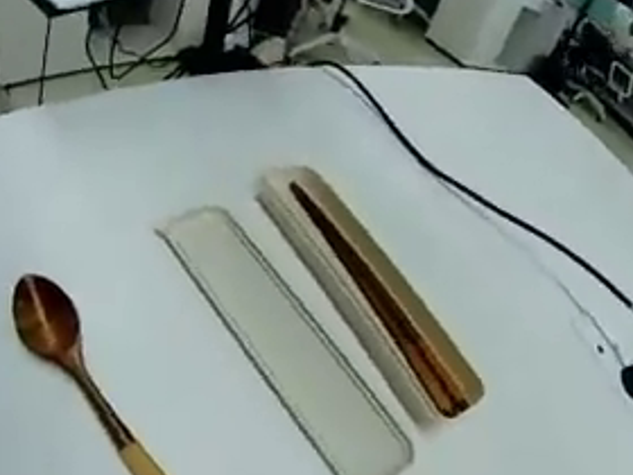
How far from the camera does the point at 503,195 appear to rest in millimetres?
545

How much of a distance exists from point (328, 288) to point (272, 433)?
4.63 inches

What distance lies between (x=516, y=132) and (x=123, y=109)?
57.1 centimetres

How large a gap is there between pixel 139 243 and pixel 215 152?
13.4cm

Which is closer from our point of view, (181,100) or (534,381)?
(534,381)

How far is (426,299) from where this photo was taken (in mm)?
381

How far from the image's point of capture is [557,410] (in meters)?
0.35

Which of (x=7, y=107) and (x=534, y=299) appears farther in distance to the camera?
(x=7, y=107)

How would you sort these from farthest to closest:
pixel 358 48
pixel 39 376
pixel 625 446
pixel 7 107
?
pixel 358 48 → pixel 7 107 → pixel 625 446 → pixel 39 376

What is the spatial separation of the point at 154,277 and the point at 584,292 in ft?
1.45

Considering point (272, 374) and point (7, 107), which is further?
point (7, 107)

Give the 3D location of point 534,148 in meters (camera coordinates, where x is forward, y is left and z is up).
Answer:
(0.693, -0.344, 0.151)

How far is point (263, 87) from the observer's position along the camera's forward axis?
544mm

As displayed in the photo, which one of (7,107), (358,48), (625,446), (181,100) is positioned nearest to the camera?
(625,446)

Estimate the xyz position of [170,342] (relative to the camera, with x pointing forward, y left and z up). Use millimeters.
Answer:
(284, 91, -65)

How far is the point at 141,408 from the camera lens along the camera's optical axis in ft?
0.81

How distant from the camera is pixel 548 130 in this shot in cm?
78.4

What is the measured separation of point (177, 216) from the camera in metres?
0.36

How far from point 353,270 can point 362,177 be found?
0.483ft

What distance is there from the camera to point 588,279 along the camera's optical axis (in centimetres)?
49.5

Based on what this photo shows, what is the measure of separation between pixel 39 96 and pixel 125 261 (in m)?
1.79

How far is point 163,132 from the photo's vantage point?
1.419 feet

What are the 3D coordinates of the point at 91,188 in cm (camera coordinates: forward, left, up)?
(35.6, 17.8, 4.5)
